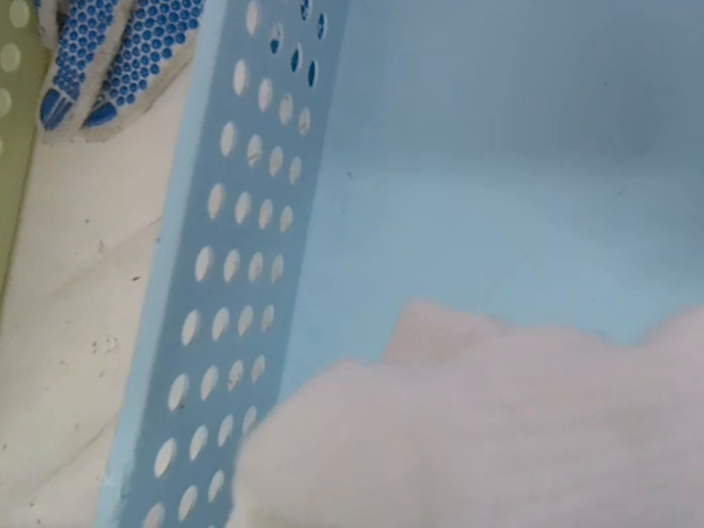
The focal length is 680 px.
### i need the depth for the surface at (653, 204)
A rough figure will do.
About 8 in from the camera.

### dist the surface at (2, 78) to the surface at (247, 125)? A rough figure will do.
Approximately 4 in.

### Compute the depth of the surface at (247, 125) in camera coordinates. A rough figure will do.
The surface at (247, 125) sits about 7 in away.

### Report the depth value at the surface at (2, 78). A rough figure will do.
I'd estimate 10 in.

